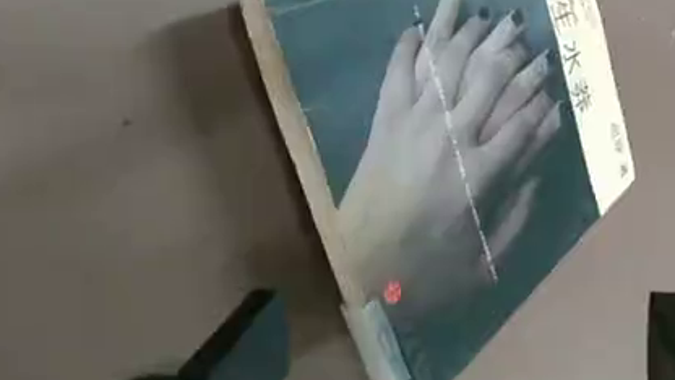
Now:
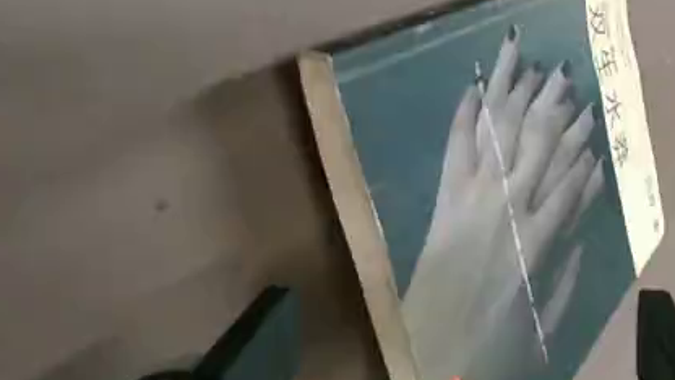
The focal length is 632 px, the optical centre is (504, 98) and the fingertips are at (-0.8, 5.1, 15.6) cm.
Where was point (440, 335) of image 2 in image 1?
[377, 242]
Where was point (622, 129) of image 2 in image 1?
[583, 76]
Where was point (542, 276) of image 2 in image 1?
[490, 204]
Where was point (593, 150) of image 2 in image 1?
[548, 93]
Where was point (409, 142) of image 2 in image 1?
[344, 70]
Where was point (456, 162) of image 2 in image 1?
[394, 93]
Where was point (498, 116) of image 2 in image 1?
[440, 55]
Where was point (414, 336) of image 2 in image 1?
[349, 240]
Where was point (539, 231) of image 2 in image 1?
[486, 162]
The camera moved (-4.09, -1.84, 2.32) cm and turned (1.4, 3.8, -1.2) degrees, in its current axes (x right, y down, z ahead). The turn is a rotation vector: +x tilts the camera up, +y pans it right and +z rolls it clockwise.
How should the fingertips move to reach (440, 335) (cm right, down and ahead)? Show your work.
Same point in image 1: (377, 242)
Lens distortion: small
Without the rotation = (377, 242) rotated by (-1.4, -3.8, 1.2) degrees = (329, 258)
Parallax in x = 329 - 440 = -111 px
Pixels from centre = 329 - 504 = -175 px
Depth = (focal length · move right - pixels from centre · move ahead) / parallax = (632 · (-4.09) - (-175) · 2.32) / (-111) = (-2584.88 - (-406)) / (-111) = -2178.88 / (-111) = 19.6 cm
Right of the camera = (x - centre x) · depth / focal length = (440 - 504) · 19.6 / 632 = -2.0 cm
Down from the camera = (y - centre y) · depth / focal length = (335 - 98) · 19.6 / 632 = 7.4 cm
Offset = (right, down, depth) - fingertips = (-2.0, 7.4, 19.6) - (-0.8, 5.1, 15.6) = (-1.2, 2.3, 4.0) cm
If I closed now, would that point be between the fingertips? no
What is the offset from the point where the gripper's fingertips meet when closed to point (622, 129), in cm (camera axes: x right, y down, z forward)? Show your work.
Same point in image 1: (583, 76)
Lens distortion: small
Without the rotation = (583, 76) rotated by (-1.4, -3.8, 1.2) degrees = (541, 93)
Parallax in x = 541 - 622 = -81 px
Pixels from centre = 541 - 504 = 37 px
Depth = (focal length · move right - pixels from centre · move ahead) / parallax = (632 · (-4.09) - 37 · 2.32) / (-81) = (-2584.88 - 85.84) / (-81) = -2670.72 / (-81) = 33.0 cm
Right of the camera = (x - centre x) · depth / focal length = (622 - 504) · 33.0 / 632 = 6.2 cm
Down from the camera = (y - centre y) · depth / focal length = (129 - 98) · 33.0 / 632 = 1.6 cm
Offset = (right, down, depth) - fingertips = (6.2, 1.6, 33.0) - (-0.8, 5.1, 15.6) = (7.0, -3.5, 17.4) cm
If I closed now, would that point be between the fingertips? no
